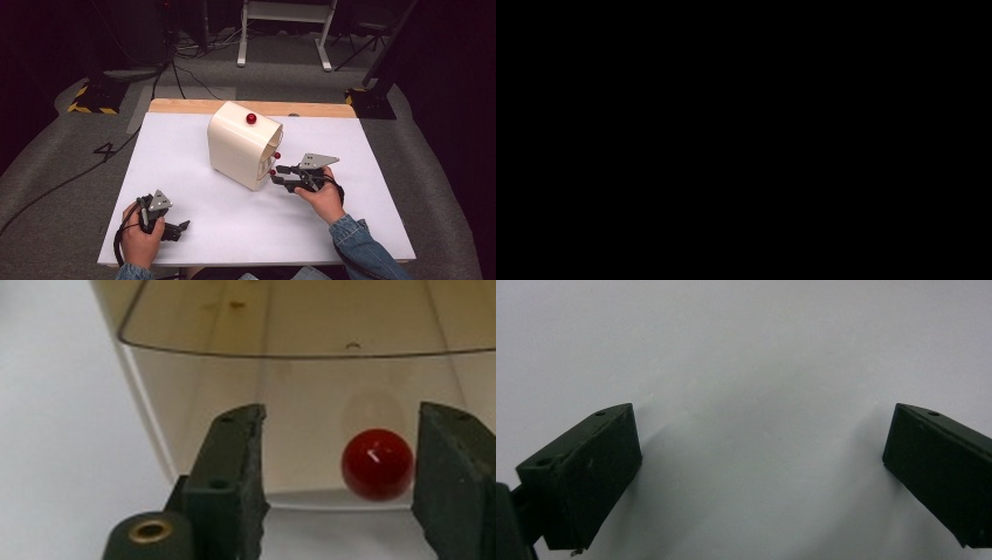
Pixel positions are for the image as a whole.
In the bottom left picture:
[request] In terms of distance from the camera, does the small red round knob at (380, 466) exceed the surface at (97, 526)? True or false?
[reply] False.
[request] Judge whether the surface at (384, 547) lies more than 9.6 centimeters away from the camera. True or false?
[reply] True.
